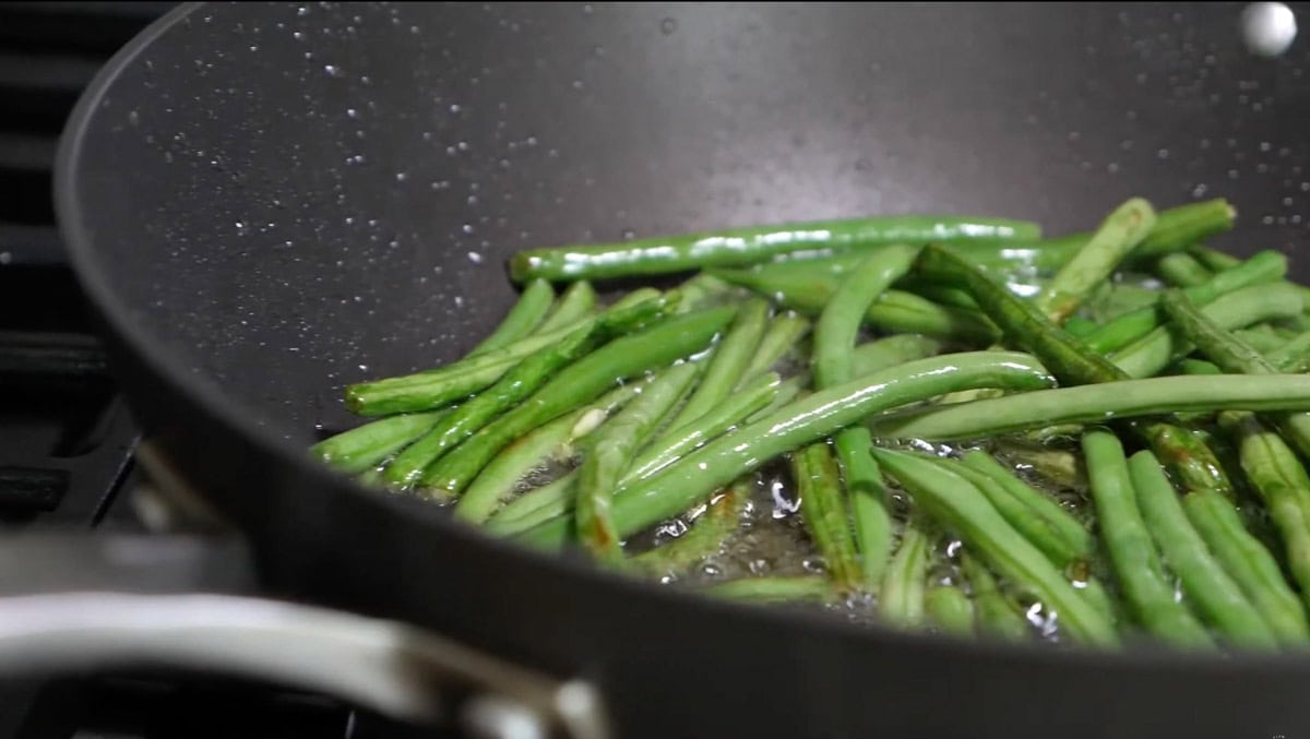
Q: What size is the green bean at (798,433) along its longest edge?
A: 11 cm.
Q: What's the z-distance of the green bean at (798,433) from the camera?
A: 34 cm.
